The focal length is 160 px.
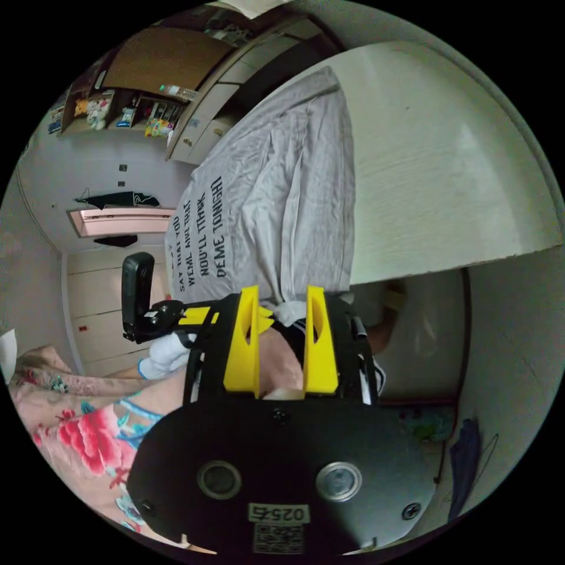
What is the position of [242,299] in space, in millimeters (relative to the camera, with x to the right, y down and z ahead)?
(-25, 6, 100)

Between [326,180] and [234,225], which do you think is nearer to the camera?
[326,180]

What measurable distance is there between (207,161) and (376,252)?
48.0 cm

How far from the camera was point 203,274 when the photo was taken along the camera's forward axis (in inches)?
16.51

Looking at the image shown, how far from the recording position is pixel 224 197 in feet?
1.005

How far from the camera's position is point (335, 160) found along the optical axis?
0.162 m

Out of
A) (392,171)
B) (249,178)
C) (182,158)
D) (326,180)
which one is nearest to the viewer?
(392,171)

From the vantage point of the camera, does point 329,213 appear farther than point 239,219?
No

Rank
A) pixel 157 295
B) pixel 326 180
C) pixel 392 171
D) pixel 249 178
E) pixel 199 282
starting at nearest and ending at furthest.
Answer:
pixel 392 171 → pixel 326 180 → pixel 249 178 → pixel 199 282 → pixel 157 295

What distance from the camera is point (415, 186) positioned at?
11.7 cm

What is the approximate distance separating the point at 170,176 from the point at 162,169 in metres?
0.157

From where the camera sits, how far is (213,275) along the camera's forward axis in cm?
38.2

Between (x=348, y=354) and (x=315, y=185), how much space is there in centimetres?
20.0

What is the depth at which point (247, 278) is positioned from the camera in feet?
0.972

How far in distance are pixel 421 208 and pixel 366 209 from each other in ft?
0.202

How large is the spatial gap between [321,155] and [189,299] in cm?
56.0

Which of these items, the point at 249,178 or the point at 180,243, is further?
the point at 180,243

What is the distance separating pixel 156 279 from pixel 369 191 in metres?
3.730

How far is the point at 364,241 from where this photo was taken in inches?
6.61

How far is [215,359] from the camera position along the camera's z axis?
2.63 inches

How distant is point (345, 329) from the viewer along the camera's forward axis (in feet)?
0.266

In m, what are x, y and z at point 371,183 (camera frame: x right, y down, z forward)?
(0.099, -0.118, 0.146)

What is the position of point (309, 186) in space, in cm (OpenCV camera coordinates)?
(3.4, -13.2, 18.8)
